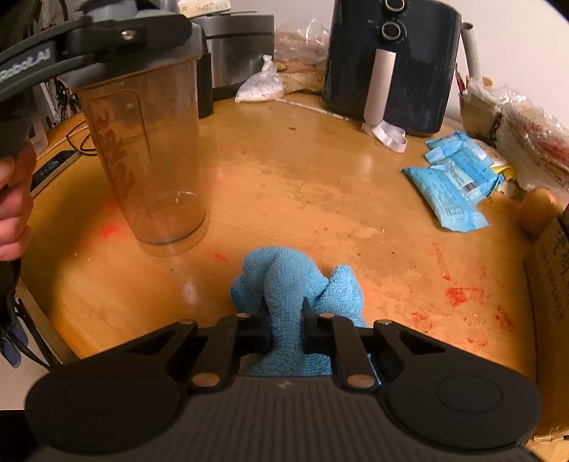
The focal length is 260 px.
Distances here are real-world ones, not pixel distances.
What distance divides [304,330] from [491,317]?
0.674 ft

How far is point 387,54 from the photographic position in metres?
0.308

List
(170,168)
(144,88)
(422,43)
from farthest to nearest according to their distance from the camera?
1. (422,43)
2. (170,168)
3. (144,88)

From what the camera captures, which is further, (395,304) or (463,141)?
(463,141)

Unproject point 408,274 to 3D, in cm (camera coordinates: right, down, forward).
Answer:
(11.0, 3.1, 21.3)

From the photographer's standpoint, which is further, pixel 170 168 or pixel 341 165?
pixel 341 165

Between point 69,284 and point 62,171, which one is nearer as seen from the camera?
point 69,284

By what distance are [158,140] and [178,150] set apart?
0.019 meters

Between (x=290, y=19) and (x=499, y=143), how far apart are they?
2.554 ft

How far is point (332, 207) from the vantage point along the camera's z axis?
27.1 centimetres

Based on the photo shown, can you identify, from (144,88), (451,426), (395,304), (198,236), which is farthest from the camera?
(198,236)

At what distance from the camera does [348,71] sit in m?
0.404

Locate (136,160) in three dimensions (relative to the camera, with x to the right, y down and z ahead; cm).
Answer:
(-9.4, -5.1, 14.4)

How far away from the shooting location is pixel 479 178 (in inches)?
11.45

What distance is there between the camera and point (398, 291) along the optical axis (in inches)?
7.93

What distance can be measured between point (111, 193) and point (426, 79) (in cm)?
52.6

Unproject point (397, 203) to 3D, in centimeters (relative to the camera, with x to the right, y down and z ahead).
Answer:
(13.1, -4.3, 28.4)

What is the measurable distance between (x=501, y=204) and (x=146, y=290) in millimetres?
487

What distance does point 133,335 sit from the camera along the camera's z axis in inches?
6.36

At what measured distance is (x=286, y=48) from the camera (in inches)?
24.28

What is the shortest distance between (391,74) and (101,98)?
0.398 metres

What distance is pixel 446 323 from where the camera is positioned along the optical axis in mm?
179

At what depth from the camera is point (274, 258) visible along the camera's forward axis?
13.3cm
